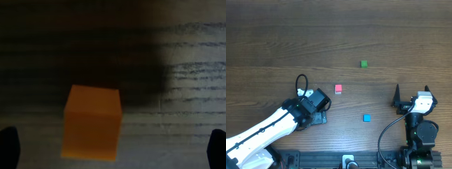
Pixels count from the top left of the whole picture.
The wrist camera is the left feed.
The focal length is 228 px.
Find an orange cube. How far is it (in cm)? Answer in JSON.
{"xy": [92, 123], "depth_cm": 9.8}
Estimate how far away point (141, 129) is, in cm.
13.0
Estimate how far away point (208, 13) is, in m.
0.113
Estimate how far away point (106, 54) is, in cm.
11.7
